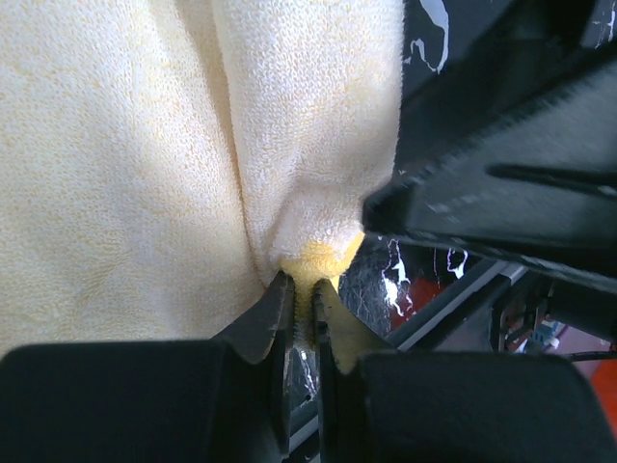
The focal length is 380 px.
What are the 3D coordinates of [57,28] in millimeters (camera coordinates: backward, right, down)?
(-97, -66, -54)

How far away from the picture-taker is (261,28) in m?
0.109

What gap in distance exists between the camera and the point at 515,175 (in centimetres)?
9.3

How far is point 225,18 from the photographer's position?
10.9 cm

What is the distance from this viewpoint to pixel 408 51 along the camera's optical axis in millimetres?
182

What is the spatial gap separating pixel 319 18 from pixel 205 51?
3.7 cm

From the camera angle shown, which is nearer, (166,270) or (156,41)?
(156,41)

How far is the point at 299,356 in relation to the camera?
0.632ft

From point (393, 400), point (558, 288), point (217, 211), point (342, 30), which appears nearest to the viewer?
point (393, 400)

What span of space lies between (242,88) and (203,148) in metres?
0.025

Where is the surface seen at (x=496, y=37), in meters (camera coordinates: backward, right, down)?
(-0.134, 0.067, -0.071)

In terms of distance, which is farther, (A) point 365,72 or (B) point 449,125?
(B) point 449,125

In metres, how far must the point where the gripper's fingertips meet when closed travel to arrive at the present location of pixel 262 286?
0.021

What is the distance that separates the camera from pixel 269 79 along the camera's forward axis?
11.7 centimetres

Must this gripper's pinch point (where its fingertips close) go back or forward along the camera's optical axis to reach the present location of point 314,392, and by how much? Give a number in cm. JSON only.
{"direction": "forward", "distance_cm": 5.8}

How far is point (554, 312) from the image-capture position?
346mm

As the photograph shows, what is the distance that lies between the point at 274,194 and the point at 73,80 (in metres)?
0.069

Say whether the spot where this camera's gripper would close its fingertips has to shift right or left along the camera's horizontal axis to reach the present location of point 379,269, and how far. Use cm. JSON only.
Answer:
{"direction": "right", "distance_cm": 4.1}

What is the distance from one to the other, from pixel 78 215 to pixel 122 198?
1.4cm

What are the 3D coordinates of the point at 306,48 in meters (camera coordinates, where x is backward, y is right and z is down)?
(-0.115, -0.001, -0.057)

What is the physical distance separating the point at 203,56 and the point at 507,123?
0.302 ft

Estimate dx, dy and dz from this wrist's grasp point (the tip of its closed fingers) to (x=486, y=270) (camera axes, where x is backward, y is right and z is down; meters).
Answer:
(-0.152, 0.144, 0.009)

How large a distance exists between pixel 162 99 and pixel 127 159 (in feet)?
0.071

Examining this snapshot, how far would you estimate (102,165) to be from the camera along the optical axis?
0.114m

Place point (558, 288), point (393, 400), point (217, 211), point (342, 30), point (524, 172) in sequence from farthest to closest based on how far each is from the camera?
point (558, 288) > point (217, 211) > point (342, 30) > point (524, 172) > point (393, 400)

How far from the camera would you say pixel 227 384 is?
4.0 cm

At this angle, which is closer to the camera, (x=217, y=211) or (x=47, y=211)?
(x=47, y=211)
